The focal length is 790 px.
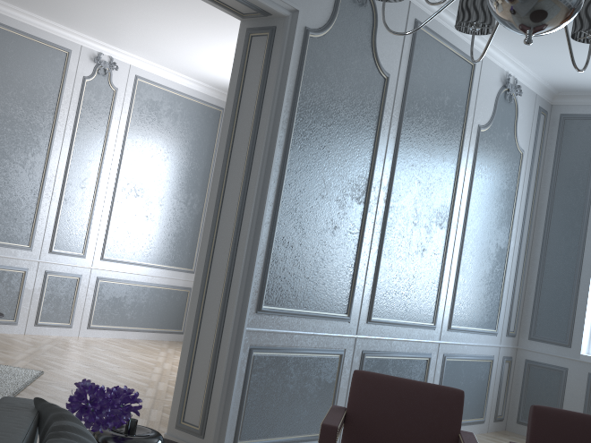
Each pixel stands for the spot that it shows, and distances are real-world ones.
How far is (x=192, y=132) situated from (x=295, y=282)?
4.63 meters

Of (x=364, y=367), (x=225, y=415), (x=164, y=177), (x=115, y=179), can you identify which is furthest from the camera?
(x=164, y=177)

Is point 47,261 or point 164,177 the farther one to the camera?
point 164,177

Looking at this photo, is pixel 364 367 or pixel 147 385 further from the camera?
pixel 147 385

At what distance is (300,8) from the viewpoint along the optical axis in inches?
153

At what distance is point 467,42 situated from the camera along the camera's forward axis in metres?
5.30

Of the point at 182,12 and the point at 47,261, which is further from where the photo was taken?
the point at 47,261

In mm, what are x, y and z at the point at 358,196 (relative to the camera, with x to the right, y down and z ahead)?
(354, -141, 4457)

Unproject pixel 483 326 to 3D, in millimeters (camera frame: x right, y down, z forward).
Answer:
(1379, 769, 5894)

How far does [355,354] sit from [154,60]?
4.24m

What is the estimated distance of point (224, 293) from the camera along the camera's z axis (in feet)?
12.5

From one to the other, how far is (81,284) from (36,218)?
2.72ft

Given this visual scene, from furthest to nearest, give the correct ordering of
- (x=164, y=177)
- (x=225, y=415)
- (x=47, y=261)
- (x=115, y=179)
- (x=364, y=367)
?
(x=164, y=177)
(x=115, y=179)
(x=47, y=261)
(x=364, y=367)
(x=225, y=415)

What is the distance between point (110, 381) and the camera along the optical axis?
5.50 metres

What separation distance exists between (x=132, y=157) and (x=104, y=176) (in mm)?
393

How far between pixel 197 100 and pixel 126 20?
2031 millimetres

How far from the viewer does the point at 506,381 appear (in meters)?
6.33

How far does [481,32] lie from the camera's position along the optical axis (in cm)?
244

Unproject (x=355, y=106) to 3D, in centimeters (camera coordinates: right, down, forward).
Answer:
(33, -63, 435)

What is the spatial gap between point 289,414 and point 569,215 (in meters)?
3.27

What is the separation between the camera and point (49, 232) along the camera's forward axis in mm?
7139

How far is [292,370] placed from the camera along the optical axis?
163 inches

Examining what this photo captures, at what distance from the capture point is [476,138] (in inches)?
218
